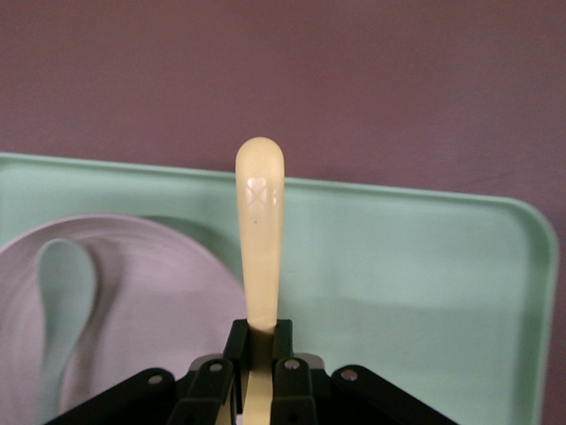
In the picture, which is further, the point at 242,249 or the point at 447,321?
the point at 447,321

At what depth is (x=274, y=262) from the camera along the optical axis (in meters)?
0.135

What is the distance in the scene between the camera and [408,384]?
21.7 centimetres

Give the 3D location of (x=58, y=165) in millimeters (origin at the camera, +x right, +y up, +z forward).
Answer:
(-147, 32, 220)

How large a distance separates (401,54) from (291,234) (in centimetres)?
13.4

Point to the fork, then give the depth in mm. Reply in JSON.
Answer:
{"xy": [261, 240], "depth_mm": 128}

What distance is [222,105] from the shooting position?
221 mm

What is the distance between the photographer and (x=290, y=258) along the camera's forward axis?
21.9cm

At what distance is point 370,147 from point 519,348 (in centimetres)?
15.8

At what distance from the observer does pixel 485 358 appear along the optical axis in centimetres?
21.5

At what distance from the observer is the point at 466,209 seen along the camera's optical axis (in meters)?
0.213

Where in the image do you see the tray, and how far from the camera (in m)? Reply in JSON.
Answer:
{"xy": [424, 283], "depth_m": 0.215}

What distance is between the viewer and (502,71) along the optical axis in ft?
0.700

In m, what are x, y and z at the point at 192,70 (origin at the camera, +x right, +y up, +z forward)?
(-0.060, 0.093, 0.222)

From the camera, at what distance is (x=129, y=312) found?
0.221m

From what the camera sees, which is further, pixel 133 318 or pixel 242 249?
pixel 133 318

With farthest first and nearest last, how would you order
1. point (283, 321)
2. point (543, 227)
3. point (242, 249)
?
point (543, 227)
point (283, 321)
point (242, 249)

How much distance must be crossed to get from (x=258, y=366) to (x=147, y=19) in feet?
0.729

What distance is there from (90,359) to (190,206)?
119mm
